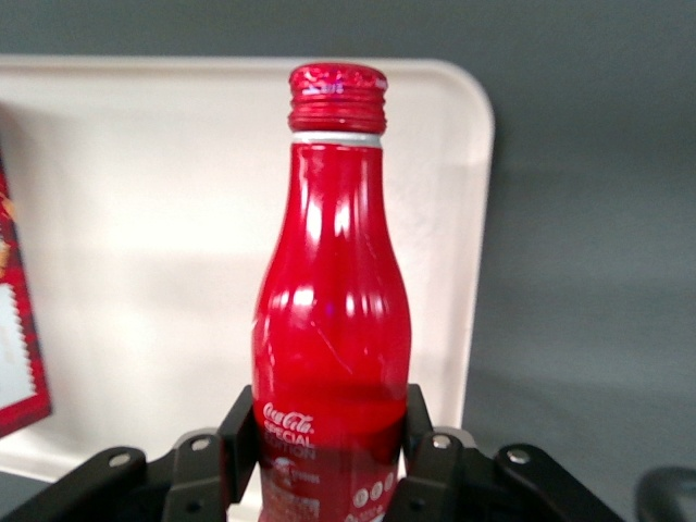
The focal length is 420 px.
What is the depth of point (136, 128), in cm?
25.2
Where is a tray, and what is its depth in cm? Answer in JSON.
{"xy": [146, 163], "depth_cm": 25.3}
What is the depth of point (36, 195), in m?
0.269
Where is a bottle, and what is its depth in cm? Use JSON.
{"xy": [332, 323], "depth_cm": 10.1}
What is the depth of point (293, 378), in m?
0.105
